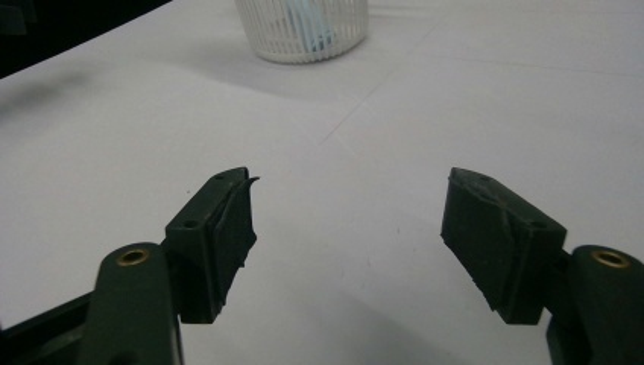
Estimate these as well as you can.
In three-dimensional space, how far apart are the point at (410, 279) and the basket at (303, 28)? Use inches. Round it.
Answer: About 9 inches apart.
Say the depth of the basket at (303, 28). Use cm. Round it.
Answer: 28 centimetres, roughly.
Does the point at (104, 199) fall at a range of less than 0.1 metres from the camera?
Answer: no
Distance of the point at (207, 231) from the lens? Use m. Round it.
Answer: Estimated at 0.07 metres.
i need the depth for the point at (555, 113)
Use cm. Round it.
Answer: The camera is 20 centimetres from the point at (555, 113).
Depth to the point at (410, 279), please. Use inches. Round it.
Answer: I'd say 6 inches.
